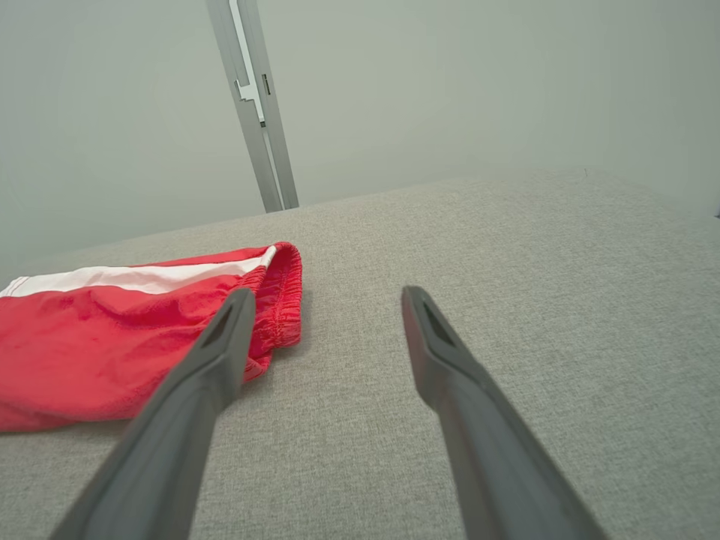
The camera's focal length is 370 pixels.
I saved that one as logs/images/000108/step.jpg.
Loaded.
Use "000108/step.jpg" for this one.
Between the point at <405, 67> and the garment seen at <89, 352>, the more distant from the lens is the point at <405, 67>.
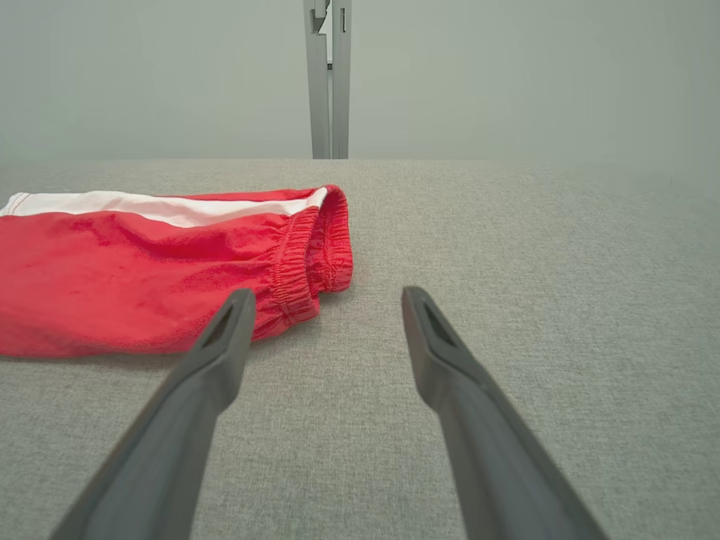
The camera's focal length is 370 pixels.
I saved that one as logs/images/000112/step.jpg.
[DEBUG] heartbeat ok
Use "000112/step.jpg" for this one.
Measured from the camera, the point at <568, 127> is seven hundred twenty-six millimetres away.
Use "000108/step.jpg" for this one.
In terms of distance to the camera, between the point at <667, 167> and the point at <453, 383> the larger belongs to the point at <667, 167>.
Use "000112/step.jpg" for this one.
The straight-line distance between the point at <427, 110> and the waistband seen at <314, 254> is five hundred seventy-nine millimetres.
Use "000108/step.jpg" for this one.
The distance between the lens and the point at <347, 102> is six hundred ninety-four millimetres.
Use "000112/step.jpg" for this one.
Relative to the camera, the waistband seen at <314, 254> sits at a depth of two hundred thirty millimetres.
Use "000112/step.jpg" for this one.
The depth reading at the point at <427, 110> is seven hundred eight millimetres.
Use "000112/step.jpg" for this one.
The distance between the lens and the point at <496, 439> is seventy millimetres.
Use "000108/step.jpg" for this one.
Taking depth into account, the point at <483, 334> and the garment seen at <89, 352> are two hundred seventy-four millimetres apart.
